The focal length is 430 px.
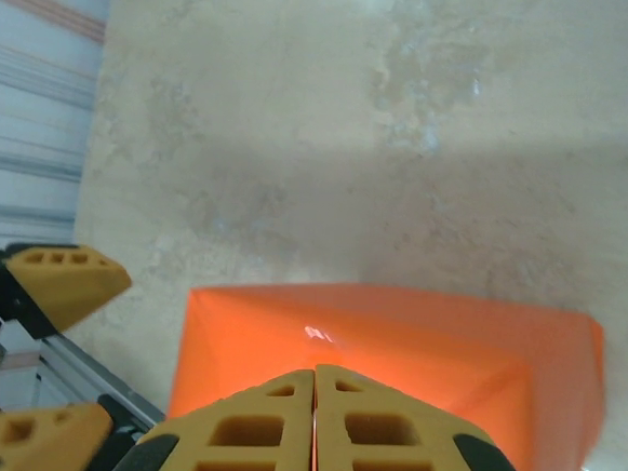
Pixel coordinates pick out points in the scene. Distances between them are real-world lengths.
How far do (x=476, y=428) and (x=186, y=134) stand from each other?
45.9cm

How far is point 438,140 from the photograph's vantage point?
0.29 meters

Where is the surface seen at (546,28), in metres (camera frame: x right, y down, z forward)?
(0.138, -0.123, 0.249)

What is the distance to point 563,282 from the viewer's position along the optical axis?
23.5 cm

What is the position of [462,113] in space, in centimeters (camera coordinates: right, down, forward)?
(9.7, -8.0, 27.7)

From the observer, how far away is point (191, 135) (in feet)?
1.52

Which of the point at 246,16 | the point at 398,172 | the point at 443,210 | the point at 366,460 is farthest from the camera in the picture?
the point at 246,16

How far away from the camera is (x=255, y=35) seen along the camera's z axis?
0.41m

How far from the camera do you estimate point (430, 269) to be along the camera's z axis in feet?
0.93

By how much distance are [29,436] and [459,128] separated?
0.28 m

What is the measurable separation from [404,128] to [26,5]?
0.59m

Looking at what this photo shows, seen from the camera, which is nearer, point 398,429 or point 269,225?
point 398,429

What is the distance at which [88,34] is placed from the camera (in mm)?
641

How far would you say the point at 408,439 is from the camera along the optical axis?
0.07 metres

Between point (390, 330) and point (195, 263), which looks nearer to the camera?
point (390, 330)

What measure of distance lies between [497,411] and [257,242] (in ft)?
0.97

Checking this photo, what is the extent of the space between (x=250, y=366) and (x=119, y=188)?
46.4 centimetres

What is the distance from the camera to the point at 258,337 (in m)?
0.16

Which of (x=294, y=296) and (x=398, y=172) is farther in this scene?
(x=398, y=172)

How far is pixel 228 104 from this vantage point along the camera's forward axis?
0.43 m

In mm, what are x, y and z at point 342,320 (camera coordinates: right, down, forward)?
(10, 30, 154)

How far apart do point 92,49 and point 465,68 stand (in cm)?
60.3

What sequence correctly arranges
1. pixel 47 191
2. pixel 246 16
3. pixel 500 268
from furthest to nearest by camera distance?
pixel 47 191, pixel 246 16, pixel 500 268
